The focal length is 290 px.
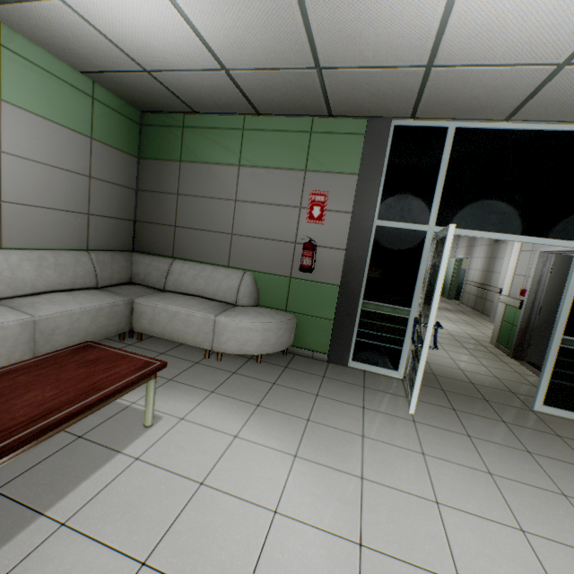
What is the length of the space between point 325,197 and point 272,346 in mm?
2129

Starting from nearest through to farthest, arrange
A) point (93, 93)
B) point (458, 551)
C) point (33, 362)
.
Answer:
point (458, 551)
point (33, 362)
point (93, 93)

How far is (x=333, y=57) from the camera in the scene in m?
2.60

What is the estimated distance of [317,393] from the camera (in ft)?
10.5

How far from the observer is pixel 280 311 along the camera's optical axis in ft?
13.5

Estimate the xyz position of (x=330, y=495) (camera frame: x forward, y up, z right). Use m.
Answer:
(1.89, -1.37, 0.29)

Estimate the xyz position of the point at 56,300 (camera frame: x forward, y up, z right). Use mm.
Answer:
(3133, -142, -2521)

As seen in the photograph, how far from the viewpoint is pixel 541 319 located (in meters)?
5.39

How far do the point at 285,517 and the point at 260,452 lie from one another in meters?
0.54

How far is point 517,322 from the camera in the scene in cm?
557

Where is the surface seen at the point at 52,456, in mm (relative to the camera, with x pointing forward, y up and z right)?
(1882, -1114, -1538)

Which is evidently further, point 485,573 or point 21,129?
point 21,129

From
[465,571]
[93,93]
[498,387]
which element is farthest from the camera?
[498,387]

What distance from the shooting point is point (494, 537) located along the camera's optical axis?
68.9 inches

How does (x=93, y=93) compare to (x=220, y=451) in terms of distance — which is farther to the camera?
(x=93, y=93)

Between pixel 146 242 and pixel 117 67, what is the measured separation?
2345 millimetres

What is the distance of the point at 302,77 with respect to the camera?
9.75 feet

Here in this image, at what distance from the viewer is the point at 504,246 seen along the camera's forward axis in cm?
938

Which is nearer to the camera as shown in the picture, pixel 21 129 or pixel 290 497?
pixel 290 497

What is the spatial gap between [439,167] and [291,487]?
12.3 ft

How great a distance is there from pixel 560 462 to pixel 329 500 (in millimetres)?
2303

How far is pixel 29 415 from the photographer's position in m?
1.48

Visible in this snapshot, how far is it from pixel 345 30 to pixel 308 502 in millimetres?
3425
